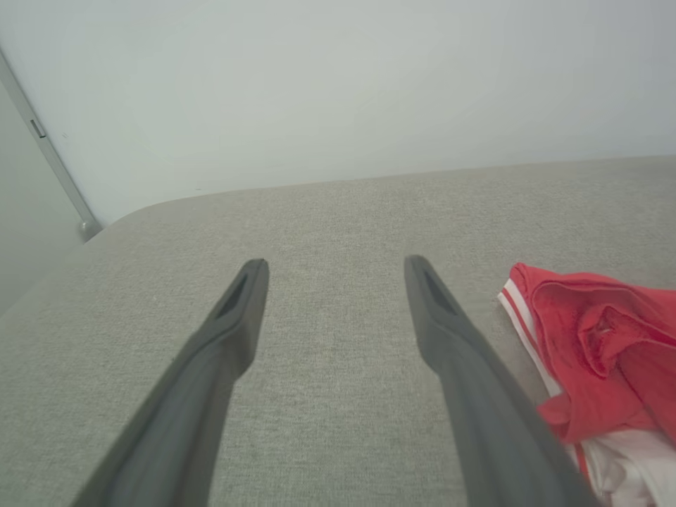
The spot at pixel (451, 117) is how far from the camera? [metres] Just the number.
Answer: 0.609
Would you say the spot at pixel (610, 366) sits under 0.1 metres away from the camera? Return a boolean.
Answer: false
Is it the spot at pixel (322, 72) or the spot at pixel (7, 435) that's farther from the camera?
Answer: spot at pixel (322, 72)
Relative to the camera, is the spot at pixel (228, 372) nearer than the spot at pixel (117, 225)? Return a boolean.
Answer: true
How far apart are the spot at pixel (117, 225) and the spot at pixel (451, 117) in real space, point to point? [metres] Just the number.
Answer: 0.573
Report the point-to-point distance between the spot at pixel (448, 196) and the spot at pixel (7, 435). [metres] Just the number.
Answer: 0.434
